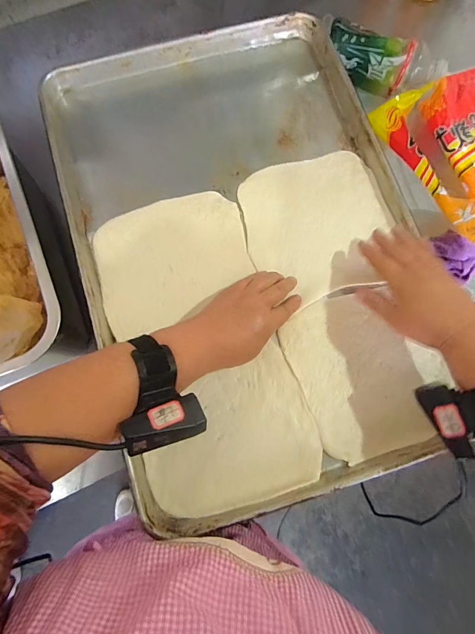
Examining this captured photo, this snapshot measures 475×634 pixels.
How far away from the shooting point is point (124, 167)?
49.2 cm

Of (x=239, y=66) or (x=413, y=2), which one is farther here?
(x=413, y=2)

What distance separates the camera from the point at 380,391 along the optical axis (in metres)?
0.416

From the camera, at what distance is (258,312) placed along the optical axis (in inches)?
15.01

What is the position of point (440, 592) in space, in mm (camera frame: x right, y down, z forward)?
(686, 930, 1193)

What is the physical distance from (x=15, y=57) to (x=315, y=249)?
65.3cm

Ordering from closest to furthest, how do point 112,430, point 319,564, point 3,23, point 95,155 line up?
point 112,430, point 95,155, point 3,23, point 319,564

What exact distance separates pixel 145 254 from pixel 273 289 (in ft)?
0.554

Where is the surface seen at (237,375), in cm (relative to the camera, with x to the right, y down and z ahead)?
(0.0, 7.0, 42.0)

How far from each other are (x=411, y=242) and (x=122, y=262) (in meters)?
0.341

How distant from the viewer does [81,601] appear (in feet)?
0.748

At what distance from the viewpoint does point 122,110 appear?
0.498 metres

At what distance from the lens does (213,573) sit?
252 mm

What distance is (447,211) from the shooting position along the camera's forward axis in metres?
0.509

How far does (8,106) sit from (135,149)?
11.03 inches

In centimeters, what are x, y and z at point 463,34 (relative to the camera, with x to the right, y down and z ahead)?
(42.2, -52.7, 65.9)

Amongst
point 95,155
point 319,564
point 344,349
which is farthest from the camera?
point 319,564

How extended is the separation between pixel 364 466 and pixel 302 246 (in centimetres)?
26.9

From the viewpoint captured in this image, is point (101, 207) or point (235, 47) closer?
point (101, 207)

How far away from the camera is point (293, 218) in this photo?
46.1 centimetres

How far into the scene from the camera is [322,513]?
3.981 ft

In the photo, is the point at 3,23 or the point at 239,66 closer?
the point at 239,66

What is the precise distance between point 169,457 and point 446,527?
4.170 ft
